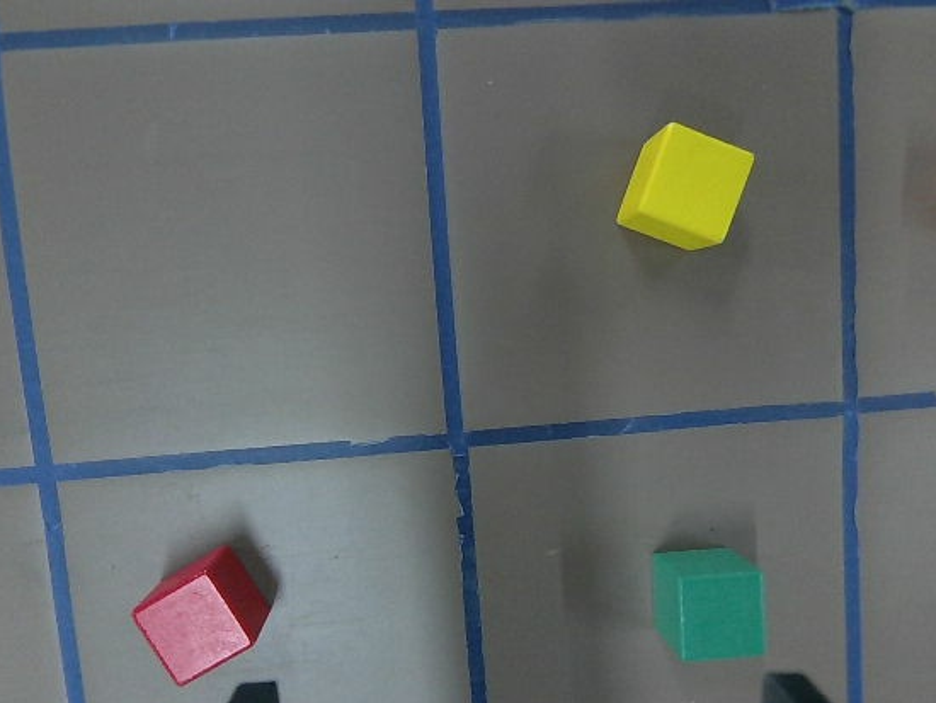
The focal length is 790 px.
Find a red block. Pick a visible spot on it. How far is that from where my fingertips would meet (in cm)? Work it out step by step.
Where the fingertips would meet: at (515, 694), depth ≈ 16.0 cm
Red block: at (205, 613), depth ≈ 41.8 cm
Forward = object depth − fingertip depth = 41.8 − 16.0 = 25.8 cm
Right of the fingertips ≈ -14.4 cm
Down from the fingertips ≈ 4.9 cm
Distance = √(forward² + right² + down²) = √(25.8² + (-14.4)² + 4.9²) = 30.0 cm
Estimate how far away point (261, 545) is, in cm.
46.7
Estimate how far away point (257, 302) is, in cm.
45.1
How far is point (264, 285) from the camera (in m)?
0.450
